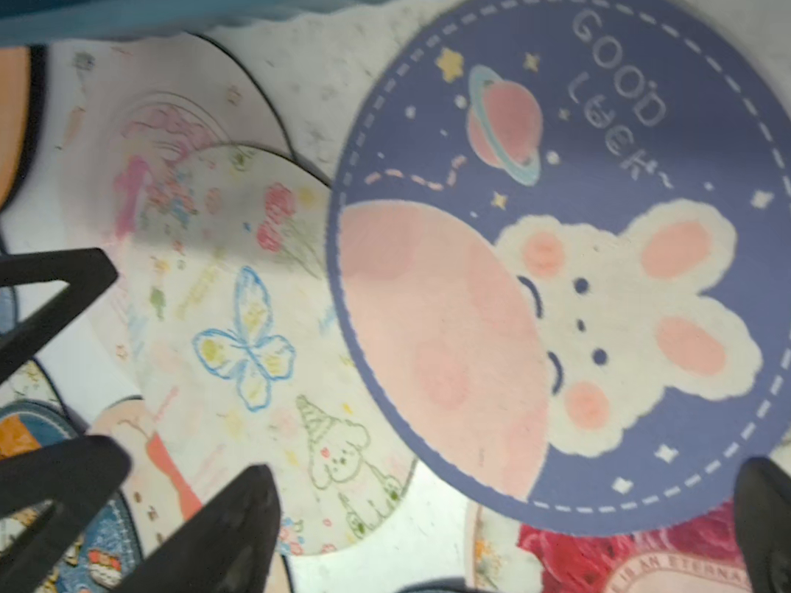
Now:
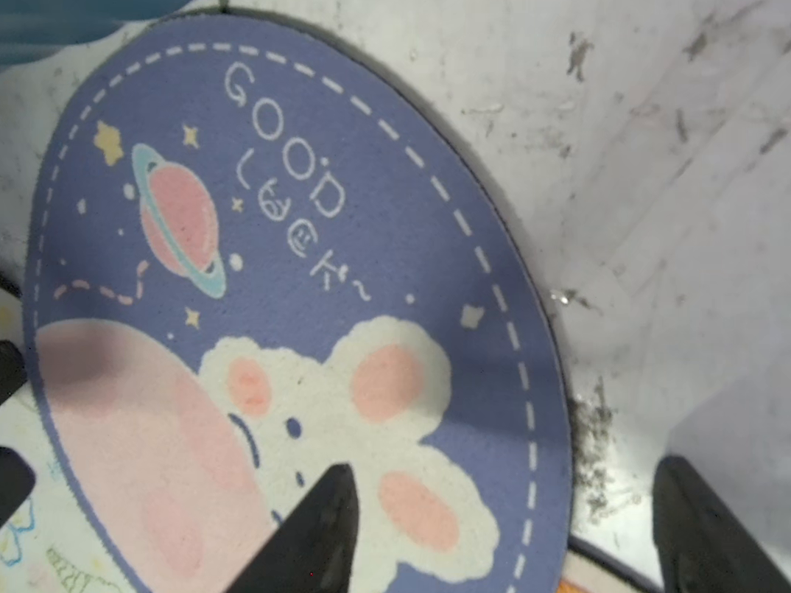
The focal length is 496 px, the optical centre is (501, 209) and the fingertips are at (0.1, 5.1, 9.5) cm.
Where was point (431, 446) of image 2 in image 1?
[709, 296]
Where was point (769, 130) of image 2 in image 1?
out of view
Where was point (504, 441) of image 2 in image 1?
[775, 291]
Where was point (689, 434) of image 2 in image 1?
out of view
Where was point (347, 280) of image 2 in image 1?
[654, 172]
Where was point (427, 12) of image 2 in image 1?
out of view
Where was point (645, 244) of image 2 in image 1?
out of view
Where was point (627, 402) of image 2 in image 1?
out of view
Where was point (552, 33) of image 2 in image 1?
out of view
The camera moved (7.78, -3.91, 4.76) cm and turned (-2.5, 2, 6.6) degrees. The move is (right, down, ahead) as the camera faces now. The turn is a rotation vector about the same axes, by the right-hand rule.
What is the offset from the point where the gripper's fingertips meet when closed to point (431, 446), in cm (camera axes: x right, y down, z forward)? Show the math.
Match in image 1: (709, 296)
Lens distortion: small
Corrected for the turn = (709, 296) rotated by (2.5, -2, -6.6) degrees = (695, 250)
Disparity in x = 695 − 431 = 264 px
Pixels from centre = 695 − 501 = 194 px
Depth = (focal length × move right − pixels from centre × move ahead) / disparity = (496 × 7.78 − 194 × 4.76) / 264 = (3858.88 − 923.44) / 264 = 2935.44 / 264 = 11.1 cm
Right of the camera ≈ -1.6 cm
Down from the camera ≈ 4.9 cm
From the fingertips = (right, down, depth) − fingertips = (-1.6, 4.9, 11.1) − (0.1, 5.1, 9.5) = (-1.7, -0.2, 1.6) cm
Would closing now pinch that exact spot? maybe
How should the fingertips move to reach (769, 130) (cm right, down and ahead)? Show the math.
Match in image 1: out of view, so can't triangulate
Depth by eye ≈ 8.1 cm
Right of the camera = (x − centre x) × depth / focal length = (769 − 501) × 8.1 / 496 = 4.4 cm
Down from the camera = (y − centre y) × depth / focal length = (130 − 209) × 8.1 / 496 = -1.3 cm
From the fingertips = (right, down, depth) − fingertips = (4.4, -1.3, 8.1) − (0.1, 5.1, 9.5) = (4.3, -6.4, -1.4) cm
Would closing now pinch that exact spot? no
